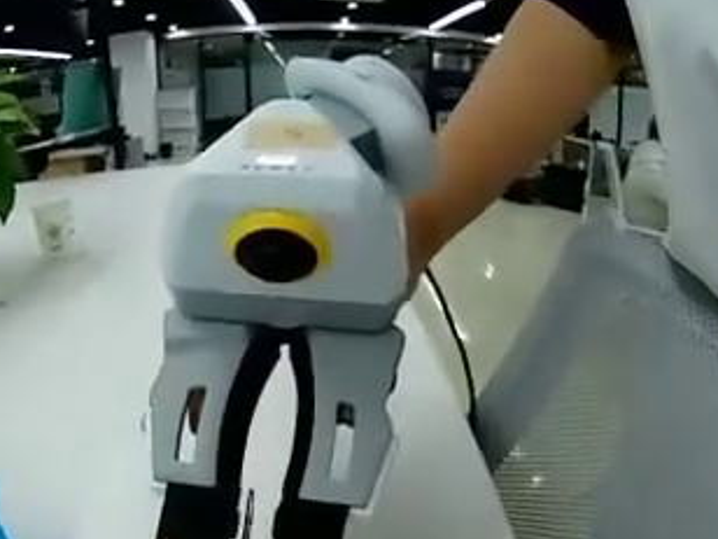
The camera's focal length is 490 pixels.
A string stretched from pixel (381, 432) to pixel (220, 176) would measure 3.6 in.
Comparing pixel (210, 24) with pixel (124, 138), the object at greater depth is pixel (210, 24).
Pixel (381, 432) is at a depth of 6.0 in.
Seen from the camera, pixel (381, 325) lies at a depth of 6.5 in.
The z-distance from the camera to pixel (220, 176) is 4.7 in.
